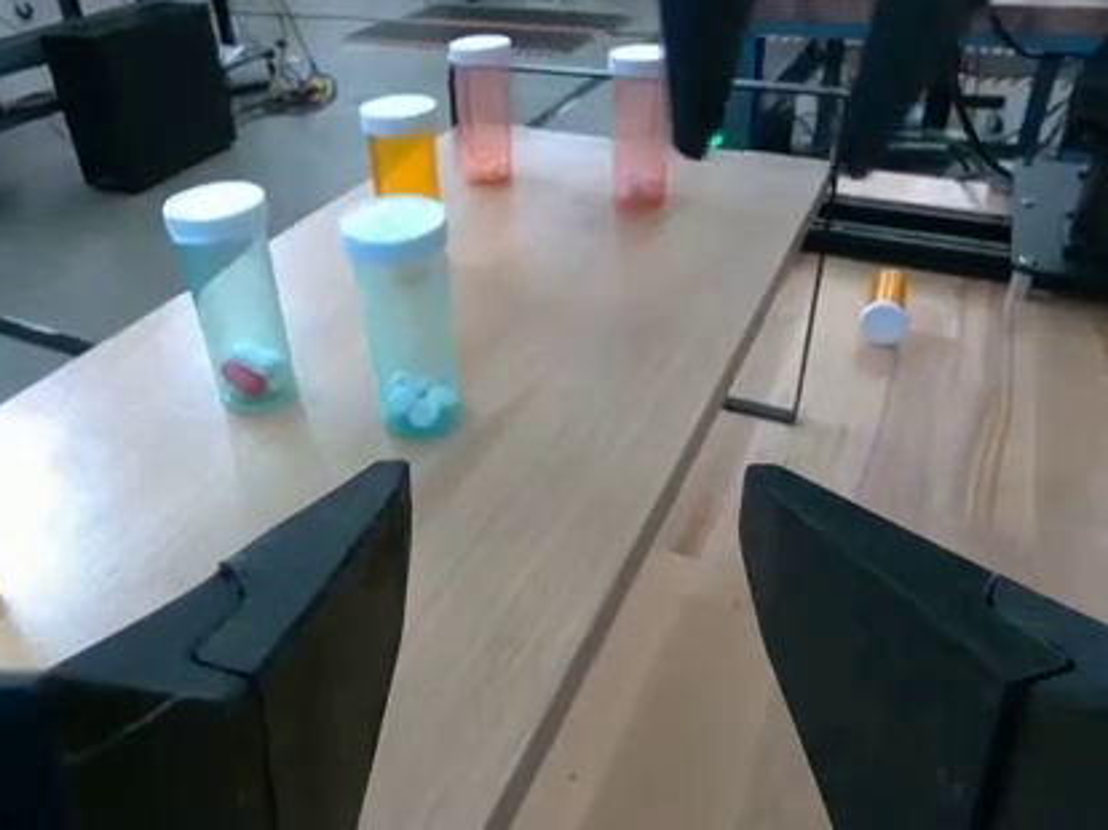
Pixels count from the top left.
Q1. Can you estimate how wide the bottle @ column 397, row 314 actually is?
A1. 2.3 centimeters

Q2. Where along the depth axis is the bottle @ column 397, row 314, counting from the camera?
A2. 22.2 centimeters

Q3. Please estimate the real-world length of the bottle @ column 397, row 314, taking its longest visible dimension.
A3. 6.5 centimeters

